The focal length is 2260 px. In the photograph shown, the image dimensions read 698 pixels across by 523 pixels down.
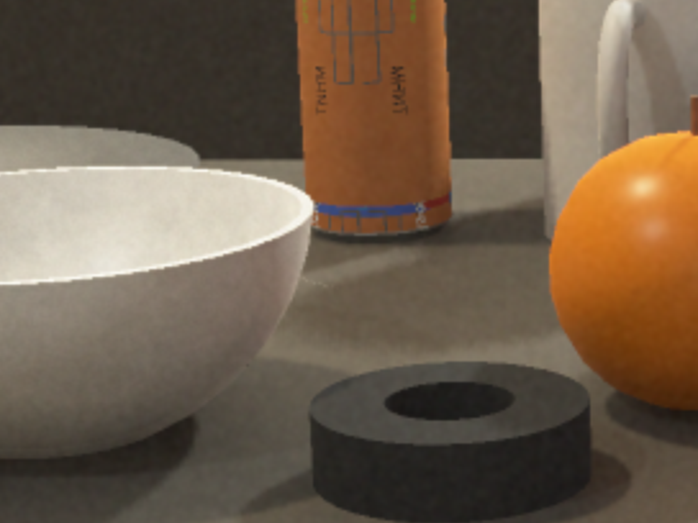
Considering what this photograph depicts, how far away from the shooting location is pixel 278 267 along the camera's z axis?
22.58 inches

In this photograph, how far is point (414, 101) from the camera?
31.26 inches

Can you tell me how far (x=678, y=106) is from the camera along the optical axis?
0.76 m

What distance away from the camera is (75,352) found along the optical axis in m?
0.54

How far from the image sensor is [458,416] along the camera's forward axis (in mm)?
569

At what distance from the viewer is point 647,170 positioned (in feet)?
1.88

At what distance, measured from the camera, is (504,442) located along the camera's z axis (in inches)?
20.49

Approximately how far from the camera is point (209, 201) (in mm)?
657
